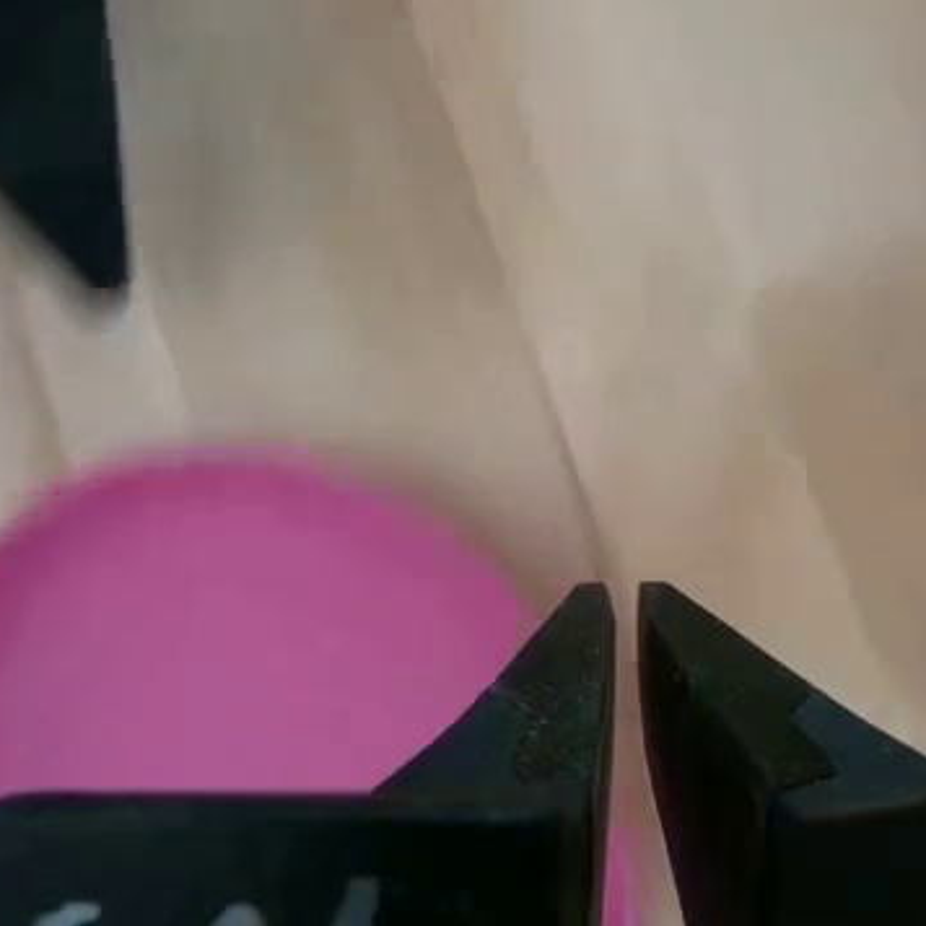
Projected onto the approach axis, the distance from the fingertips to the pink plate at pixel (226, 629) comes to 0.091 m.
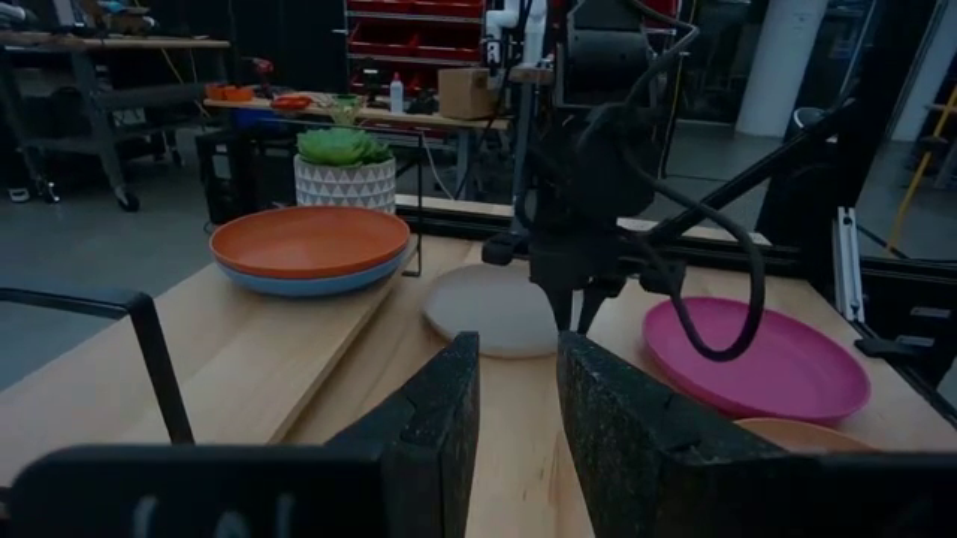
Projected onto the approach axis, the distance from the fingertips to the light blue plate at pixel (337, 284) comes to 0.320 m.
